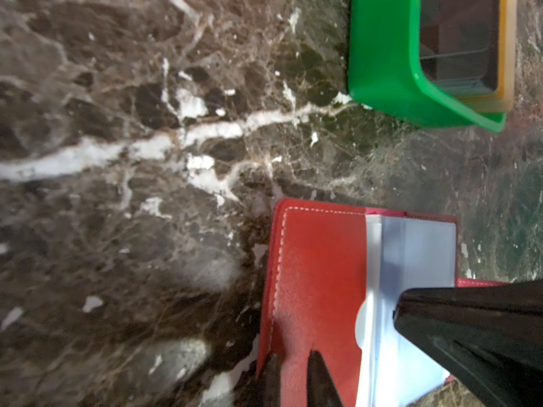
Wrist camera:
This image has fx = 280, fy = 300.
**Question:** If horizontal pixel positions are counted from the image's left edge, is the marble at x=150, y=94's value larger or smaller than the gripper's?
**Answer:** Smaller.

**Question:** To move the green tray at x=390, y=86 to the centre of the picture, should it be slid left or right?
**Answer:** Left.

